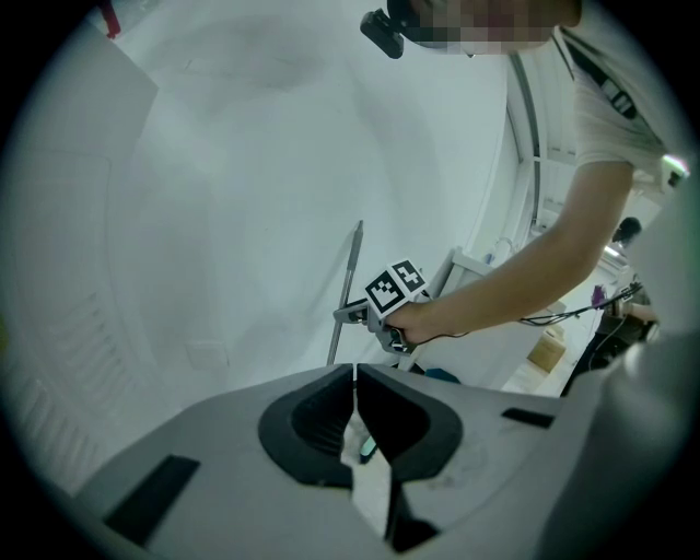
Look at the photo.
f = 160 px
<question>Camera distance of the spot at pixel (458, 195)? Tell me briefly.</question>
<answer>The depth is 53.9 centimetres.</answer>
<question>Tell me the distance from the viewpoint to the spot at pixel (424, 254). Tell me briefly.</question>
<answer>Maybe 56.0 centimetres.</answer>
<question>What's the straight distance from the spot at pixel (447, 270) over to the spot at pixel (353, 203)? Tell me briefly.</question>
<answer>Around 60.0 centimetres, point to point.</answer>
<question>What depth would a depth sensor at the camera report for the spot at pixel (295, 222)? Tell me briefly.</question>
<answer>Estimated at 29.7 centimetres.</answer>
